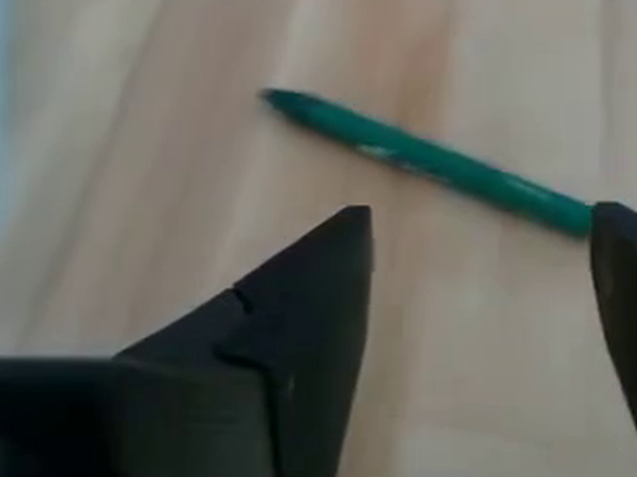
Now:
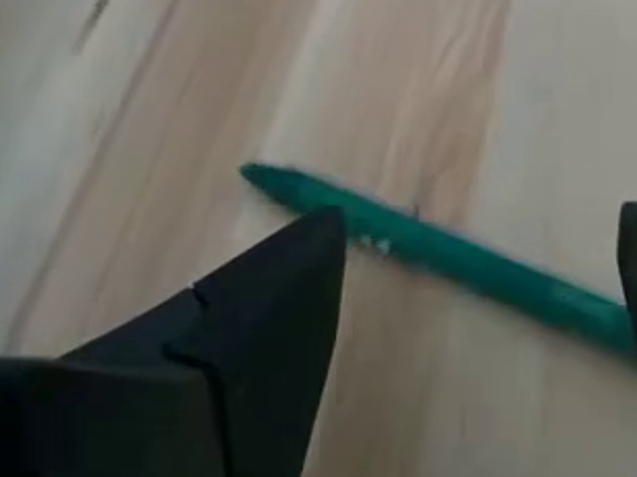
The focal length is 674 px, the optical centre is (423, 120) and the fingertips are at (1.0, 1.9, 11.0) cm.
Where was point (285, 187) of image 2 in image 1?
[298, 110]
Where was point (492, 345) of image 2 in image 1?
[463, 221]
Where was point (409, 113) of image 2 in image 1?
[391, 51]
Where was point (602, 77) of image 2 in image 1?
[533, 34]
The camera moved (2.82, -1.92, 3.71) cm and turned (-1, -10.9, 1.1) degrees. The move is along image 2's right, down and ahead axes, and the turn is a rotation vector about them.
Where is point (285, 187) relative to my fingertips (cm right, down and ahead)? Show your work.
In image 1: (298, 110)
Lens distortion: small
Without the rotation = (298, 110) rotated by (1, 10.9, -1.1) degrees = (427, 100)
Shift in x = 427 − 285 = 142 px
Pixels from centre = 427 − 423 = 4 px
Depth = (focal length × move right − pixels from centre × move ahead) ÷ shift = (674 × 2.82 − 4 × 3.71) ÷ 142 = (1900.68 − 14.84) ÷ 142 = 1885.84 ÷ 142 = 13.3 cm
Right of the camera = (x − centre x) × depth ÷ focal length = (285 − 423) × 13.3 ÷ 674 = -2.7 cm
Down from the camera = (y − centre y) × depth ÷ focal length = (187 − 120) × 13.3 ÷ 674 = 1.3 cm
Offset = (right, down, depth) − fingertips = (-2.7, 1.3, 13.3) − (1.0, 1.9, 11.0) = (-3.7, -0.6, 2.3) cm
Between the fingers? no
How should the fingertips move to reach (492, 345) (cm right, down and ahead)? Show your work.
In image 1: (463, 221)
Lens distortion: small
Without the rotation = (463, 221) rotated by (1, 10.9, -1.1) degrees = (596, 210)
Shift in y = 210 − 345 = -135 px
Pixels from centre = 210 − 120 = 90 px
Depth = (focal length × move down − pixels from centre × move ahead) ÷ shift = (674 × (-1.92) − 90 × 3.71) ÷ (-135) = (-1294.08 − 333.9) ÷ (-135) = -1627.98 ÷ (-135) = 12.1 cm
Right of the camera = (x − centre x) × depth ÷ focal length = (492 − 423) × 12.1 ÷ 674 = 1.2 cm
Down from the camera = (y − centre y) × depth ÷ focal length = (345 − 120) × 12.1 ÷ 674 = 4.0 cm
Offset = (right, down, depth) − fingertips = (1.2, 4.0, 12.1) − (1.0, 1.9, 11.0) = (0.2, 2.1, 1.1) cm
Between the fingers? no
